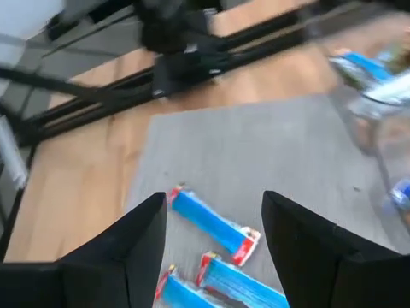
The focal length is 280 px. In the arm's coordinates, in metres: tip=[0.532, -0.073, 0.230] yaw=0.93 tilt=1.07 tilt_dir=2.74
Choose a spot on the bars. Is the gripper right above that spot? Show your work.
Bars: at (228, 277)
Spot straight below the gripper: (292, 302)
Gap right in the picture ~ -0.058 m
Gap up in the picture ~ 0.026 m
Picture right, in the arm's axes = (cos(yaw), sin(yaw)) = (cos(0.93), sin(0.93)) = (0.598, 0.802)
Picture up, in the arm's axes = (-sin(yaw), cos(yaw)) = (-0.802, 0.598)
Move = gap right * picture right + gap up * picture up = -0.058 * (0.598, 0.802) + 0.026 * (-0.802, 0.598) = (-0.056, -0.031) m
Goal = tip + move = (0.532, -0.073) + (-0.056, -0.031) = (0.476, -0.104) m
Length of the move = sqrt((-0.056)**2 + (-0.031)**2) = 0.064 m
Lined up (within 0.02 m)? 0.064 >= 0.02, so no
